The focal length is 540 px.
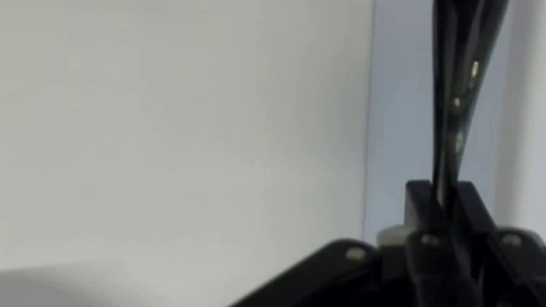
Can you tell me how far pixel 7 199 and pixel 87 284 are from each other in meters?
0.054

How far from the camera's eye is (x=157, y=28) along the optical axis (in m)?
0.247

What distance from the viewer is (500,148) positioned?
223mm

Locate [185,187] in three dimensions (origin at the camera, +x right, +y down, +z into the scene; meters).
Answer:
(-0.042, 0.017, 0.273)

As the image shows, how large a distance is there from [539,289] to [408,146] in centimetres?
26.2

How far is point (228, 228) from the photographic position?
29.2cm

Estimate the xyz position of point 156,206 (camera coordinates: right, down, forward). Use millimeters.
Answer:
(-55, 26, 267)

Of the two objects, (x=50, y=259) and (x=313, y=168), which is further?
(x=313, y=168)

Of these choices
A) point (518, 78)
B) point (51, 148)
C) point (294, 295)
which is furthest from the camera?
point (51, 148)

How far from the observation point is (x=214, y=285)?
11.62 inches

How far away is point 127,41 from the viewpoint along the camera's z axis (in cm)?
24.1

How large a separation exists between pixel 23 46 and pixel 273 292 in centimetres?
16.3

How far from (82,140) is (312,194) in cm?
13.3

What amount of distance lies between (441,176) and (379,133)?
0.185m

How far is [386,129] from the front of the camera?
339 mm

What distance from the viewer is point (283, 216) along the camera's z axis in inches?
12.23

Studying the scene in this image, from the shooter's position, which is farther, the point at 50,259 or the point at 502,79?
the point at 50,259

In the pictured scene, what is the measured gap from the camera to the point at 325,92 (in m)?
0.307

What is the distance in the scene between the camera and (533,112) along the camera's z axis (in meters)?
0.218

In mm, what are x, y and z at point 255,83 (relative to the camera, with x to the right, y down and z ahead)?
(-9, -36, 281)

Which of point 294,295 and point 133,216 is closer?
point 294,295

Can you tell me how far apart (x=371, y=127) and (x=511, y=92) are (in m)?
0.124

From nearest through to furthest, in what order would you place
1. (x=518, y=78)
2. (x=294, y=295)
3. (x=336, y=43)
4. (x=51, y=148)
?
(x=294, y=295) < (x=518, y=78) < (x=51, y=148) < (x=336, y=43)
